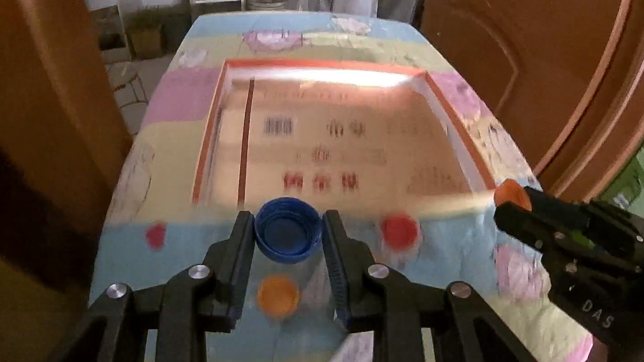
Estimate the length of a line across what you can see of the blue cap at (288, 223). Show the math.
Real size ≈ 2.9 cm
Opposite edges: (288, 197), (288, 263)
Size in the image = 263 - 197 = 66 px
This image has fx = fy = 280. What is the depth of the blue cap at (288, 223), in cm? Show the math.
Depth = focal length × real size / size in the image = 280 × 2.9 / 66 = 12.3 cm
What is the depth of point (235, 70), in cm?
36.8
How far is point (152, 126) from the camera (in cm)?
30.3
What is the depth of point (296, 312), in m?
0.181
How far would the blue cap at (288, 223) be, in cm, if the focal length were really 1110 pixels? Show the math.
Depth = focal length × real size / size in the image = 1110 × 2.9 / 66 = 48.8 cm
